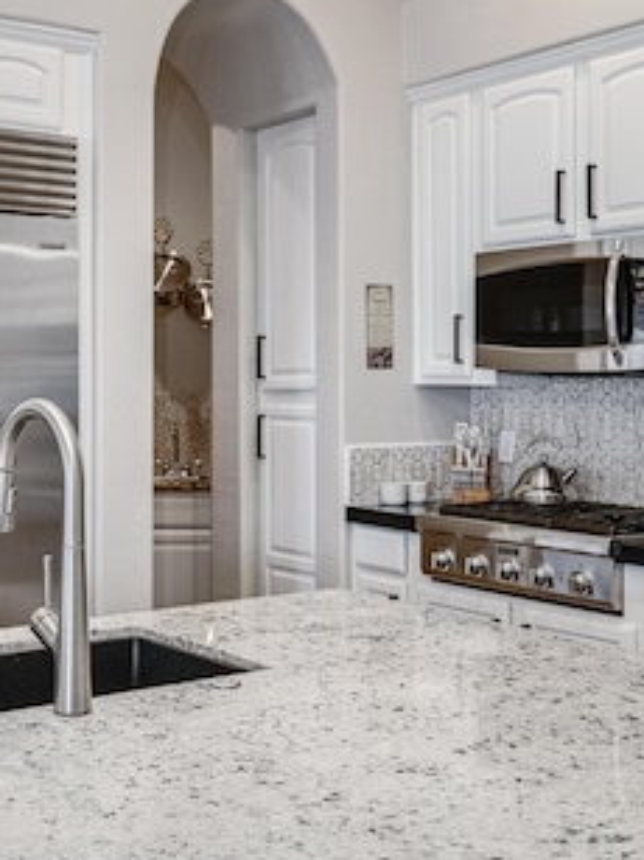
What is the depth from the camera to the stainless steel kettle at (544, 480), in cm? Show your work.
Opposite edges: (514, 484), (572, 483)
Real size across the view: about 19.7 cm
Size in the image = sqrt((572 - 514)^2 + (484 - 483)^2) = 58 px
Focal length: about 1270 px
Distance from the camera = focal length * real size / size in the image = 1270 * 19.7 / 58 = 431.4 cm
